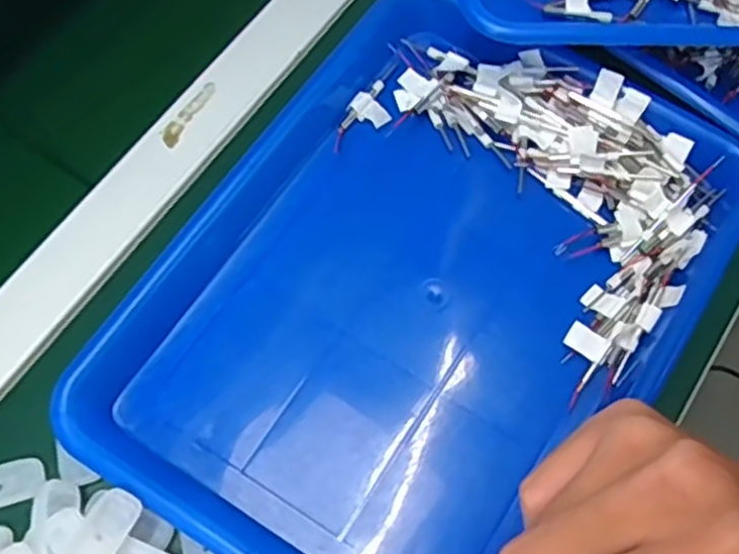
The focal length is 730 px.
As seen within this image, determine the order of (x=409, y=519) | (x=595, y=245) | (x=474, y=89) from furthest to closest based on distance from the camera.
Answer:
(x=474, y=89), (x=595, y=245), (x=409, y=519)

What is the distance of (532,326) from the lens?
0.373 metres

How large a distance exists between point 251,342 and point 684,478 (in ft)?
0.807

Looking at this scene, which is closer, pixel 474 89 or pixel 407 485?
pixel 407 485

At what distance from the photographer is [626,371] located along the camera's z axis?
36.4cm

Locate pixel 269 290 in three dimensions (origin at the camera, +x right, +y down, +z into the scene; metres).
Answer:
(-0.053, 0.008, 0.396)

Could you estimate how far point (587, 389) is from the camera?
364 millimetres

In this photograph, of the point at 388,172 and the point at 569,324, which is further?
the point at 388,172

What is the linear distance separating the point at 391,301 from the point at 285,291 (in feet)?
0.187

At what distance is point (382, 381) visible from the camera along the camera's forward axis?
37.0 cm

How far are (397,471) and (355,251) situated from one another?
12.1 cm

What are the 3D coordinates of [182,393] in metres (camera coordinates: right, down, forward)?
(-0.093, 0.059, 0.372)

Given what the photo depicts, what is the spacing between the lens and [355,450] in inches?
14.03

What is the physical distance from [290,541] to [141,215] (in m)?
0.194

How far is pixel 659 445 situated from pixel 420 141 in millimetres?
260

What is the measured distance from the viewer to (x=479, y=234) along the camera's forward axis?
39.9cm

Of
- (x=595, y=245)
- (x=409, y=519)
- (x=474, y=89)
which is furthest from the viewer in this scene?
(x=474, y=89)

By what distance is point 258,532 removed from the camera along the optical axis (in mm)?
339

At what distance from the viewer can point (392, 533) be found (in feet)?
1.118

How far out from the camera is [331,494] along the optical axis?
0.348 meters

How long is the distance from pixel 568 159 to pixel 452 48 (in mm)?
102

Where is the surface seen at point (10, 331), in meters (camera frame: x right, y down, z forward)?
(-0.183, 0.029, 0.392)

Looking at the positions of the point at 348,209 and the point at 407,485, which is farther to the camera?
the point at 348,209
